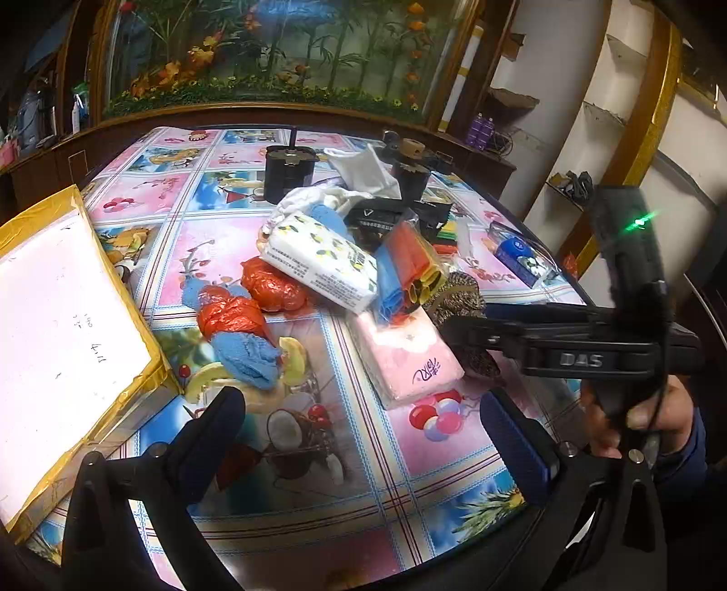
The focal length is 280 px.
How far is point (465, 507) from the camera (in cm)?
12.8
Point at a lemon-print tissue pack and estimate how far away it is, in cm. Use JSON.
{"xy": [301, 247], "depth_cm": 15.7}
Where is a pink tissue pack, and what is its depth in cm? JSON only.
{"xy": [407, 360], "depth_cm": 16.7}
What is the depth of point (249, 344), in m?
0.15
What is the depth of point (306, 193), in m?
0.22
